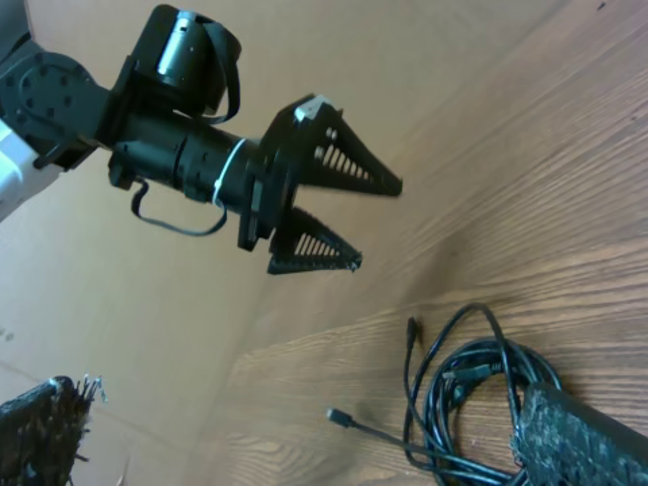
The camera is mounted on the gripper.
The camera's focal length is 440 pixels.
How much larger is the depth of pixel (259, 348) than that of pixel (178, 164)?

565 millimeters

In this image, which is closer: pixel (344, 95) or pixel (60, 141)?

pixel (60, 141)

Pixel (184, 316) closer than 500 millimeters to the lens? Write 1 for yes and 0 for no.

0

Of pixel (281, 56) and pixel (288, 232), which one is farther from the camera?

pixel (281, 56)

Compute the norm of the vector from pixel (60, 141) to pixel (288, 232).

179 millimeters

